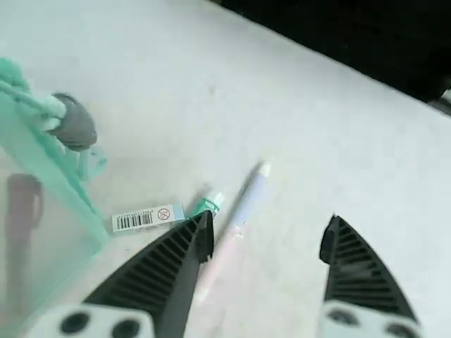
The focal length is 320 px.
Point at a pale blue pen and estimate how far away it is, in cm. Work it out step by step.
Position in the image: (254, 191)
Opposite edges: (196, 303), (269, 164)
Span in the image = sqrt((269 - 196)^2 + (303 - 164)^2) = 157 px
Actual span ≈ 15.1 cm
Depth = focal length * actual span / span in the image = 320 * 15.1 / 157 = 30.8 cm
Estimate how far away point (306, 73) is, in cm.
38.9
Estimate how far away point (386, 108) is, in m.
0.389
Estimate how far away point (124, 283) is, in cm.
9.0
